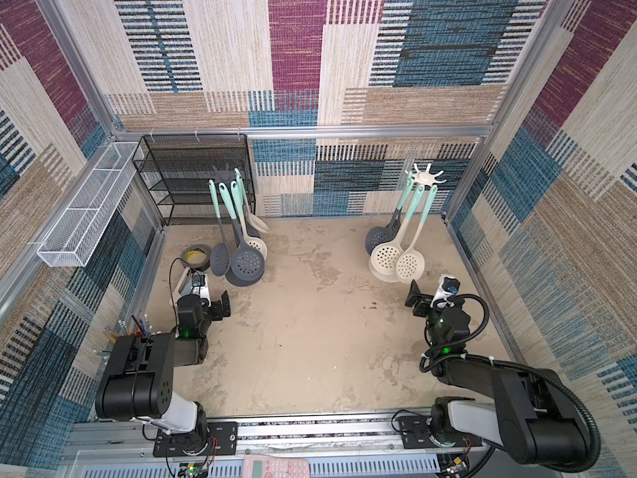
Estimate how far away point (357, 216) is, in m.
1.272
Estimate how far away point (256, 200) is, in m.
1.183
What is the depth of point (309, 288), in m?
1.026
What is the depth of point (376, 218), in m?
1.237
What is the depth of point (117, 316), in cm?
97.0
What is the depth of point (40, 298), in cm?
67.8
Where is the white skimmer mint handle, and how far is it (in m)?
(258, 224), 1.065 m
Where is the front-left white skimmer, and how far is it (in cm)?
(255, 246), 95.5 cm
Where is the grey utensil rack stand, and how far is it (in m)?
(225, 176), 0.762 m
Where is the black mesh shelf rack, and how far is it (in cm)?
(177, 168), 108.2 cm
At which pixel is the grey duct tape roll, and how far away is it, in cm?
(202, 268), 106.9 cm
